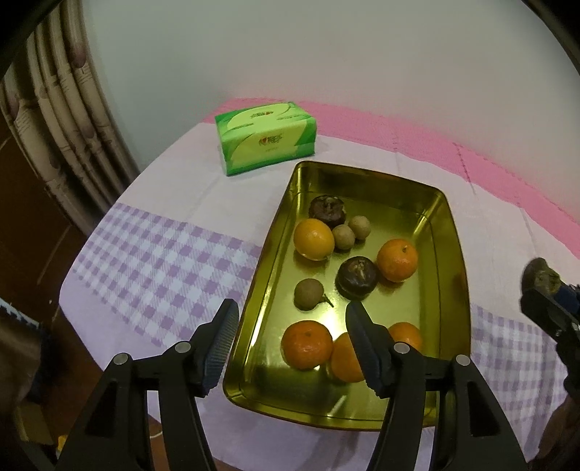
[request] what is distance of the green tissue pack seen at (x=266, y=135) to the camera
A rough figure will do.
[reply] 284 millimeters
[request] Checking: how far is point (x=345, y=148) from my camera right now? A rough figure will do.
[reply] 347 millimeters
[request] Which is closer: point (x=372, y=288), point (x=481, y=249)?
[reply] Point (x=372, y=288)
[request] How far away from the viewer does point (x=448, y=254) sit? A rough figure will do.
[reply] 191 millimeters
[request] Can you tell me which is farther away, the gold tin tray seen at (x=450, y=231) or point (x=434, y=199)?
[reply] Point (x=434, y=199)
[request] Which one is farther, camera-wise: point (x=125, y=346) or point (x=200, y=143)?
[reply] Point (x=200, y=143)
